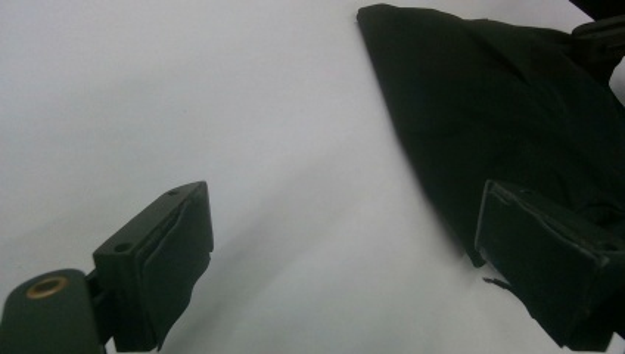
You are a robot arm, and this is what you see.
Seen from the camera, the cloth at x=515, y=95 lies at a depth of 21.4 centimeters.
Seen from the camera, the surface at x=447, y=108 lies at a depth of 20.3 centimeters.
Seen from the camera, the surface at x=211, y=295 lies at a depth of 12.4 centimeters.
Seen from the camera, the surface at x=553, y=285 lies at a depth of 7.0 centimeters.
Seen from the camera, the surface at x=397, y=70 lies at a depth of 21.6 centimeters.
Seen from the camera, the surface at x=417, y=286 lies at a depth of 15.3 centimeters.
